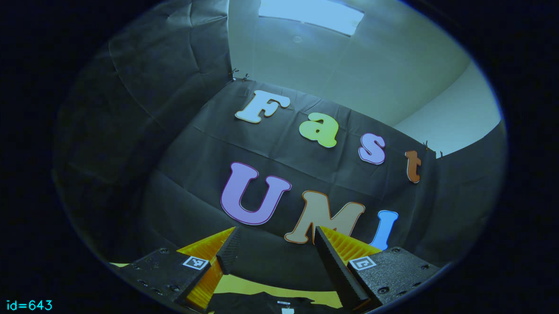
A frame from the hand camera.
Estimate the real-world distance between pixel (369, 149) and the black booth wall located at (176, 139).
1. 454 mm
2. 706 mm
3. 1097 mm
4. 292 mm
3
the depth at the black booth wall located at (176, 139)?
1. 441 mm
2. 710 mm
2
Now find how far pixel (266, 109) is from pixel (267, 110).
6 mm.
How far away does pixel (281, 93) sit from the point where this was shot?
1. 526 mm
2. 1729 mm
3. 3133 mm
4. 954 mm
4
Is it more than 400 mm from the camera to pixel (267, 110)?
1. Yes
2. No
1
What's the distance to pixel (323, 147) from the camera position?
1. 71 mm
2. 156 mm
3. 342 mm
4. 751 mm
4
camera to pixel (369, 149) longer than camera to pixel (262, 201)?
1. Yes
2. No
1
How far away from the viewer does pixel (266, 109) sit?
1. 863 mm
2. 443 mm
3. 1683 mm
1
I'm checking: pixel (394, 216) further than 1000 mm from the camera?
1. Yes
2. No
2
